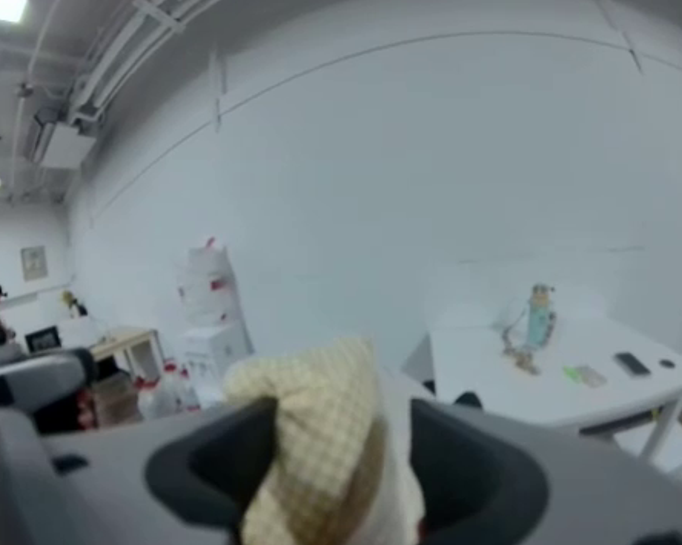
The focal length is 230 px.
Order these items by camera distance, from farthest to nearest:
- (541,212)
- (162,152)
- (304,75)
(162,152), (304,75), (541,212)

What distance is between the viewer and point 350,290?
3.655ft

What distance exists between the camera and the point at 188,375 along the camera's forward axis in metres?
1.39

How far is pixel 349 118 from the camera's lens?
1000mm

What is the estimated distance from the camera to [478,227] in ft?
2.93

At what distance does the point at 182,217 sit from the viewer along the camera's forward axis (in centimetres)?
144.3

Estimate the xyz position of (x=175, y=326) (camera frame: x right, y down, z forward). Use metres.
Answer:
(-1.373, 0.430, 1.645)

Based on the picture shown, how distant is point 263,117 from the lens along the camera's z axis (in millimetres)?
1140

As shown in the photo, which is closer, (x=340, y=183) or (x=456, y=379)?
(x=456, y=379)

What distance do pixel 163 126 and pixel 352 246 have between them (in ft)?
6.09

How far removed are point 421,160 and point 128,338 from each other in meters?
2.60

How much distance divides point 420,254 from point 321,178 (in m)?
0.58

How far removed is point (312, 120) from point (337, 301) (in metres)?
0.93

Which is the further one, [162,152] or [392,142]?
[162,152]

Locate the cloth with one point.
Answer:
(324, 516)

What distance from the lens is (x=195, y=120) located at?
1.31 m

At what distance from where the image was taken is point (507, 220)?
84.8 centimetres

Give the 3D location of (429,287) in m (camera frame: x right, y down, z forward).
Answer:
(0.394, 0.066, 0.991)
